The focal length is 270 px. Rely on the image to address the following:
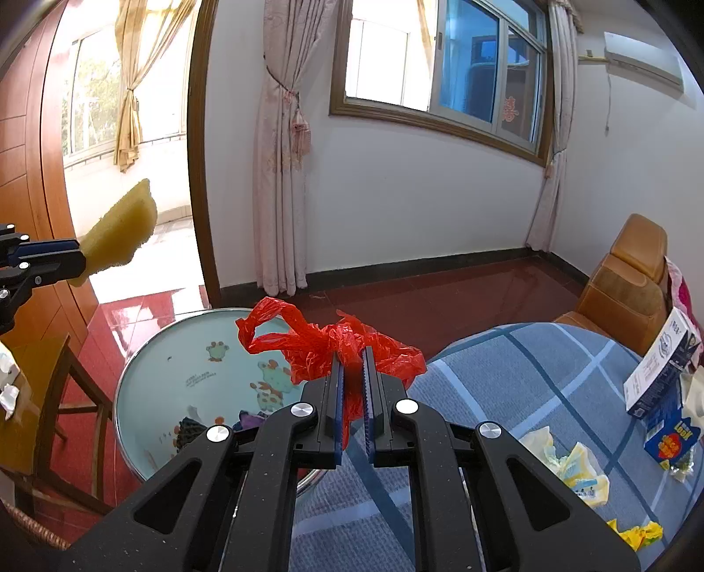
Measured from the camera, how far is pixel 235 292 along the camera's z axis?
1.196 meters

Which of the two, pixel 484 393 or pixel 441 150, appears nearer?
pixel 484 393

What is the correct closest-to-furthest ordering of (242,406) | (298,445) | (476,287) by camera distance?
1. (298,445)
2. (242,406)
3. (476,287)

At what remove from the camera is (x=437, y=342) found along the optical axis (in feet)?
3.863

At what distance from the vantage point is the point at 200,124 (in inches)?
30.15

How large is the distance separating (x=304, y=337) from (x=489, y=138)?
1769 mm

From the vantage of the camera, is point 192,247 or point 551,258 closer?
point 192,247

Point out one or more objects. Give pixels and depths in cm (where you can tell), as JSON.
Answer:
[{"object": "basin", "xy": [198, 352], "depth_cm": 29.0}, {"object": "carton", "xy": [665, 370]}, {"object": "blue box", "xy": [671, 440]}, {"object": "wooden chair", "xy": [28, 418]}, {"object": "brown sofa", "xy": [629, 282]}, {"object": "yellow wrapper", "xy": [638, 533]}]

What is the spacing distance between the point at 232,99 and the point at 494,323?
63.87 inches

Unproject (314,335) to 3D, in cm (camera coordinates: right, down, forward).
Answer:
(-1.5, 2.1, 12.0)

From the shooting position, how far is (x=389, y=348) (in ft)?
0.429

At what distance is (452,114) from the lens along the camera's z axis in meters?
1.214

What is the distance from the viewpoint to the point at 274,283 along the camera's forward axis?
3.676 feet

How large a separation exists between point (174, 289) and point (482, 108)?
2166 mm

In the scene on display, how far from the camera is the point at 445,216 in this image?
4.959 feet

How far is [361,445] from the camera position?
0.168 meters

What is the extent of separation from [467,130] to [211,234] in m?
1.428

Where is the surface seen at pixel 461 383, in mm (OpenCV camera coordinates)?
(100, 84, 215)
